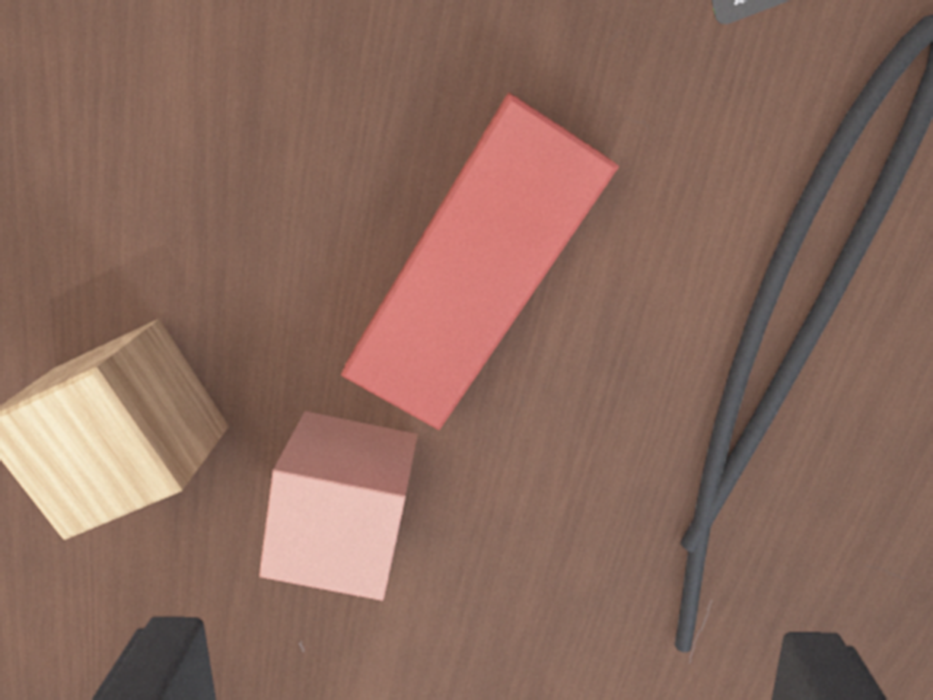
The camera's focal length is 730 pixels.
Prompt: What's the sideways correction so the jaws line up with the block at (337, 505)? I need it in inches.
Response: Left: 1.9 in.

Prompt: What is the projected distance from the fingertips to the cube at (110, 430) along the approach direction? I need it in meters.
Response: ~0.109 m.

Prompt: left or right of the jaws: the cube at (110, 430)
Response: Left.

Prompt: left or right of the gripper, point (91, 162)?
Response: Left.

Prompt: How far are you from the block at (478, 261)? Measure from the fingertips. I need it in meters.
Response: ~0.135 m.

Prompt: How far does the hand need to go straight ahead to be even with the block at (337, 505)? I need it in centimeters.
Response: ~11.3 cm.

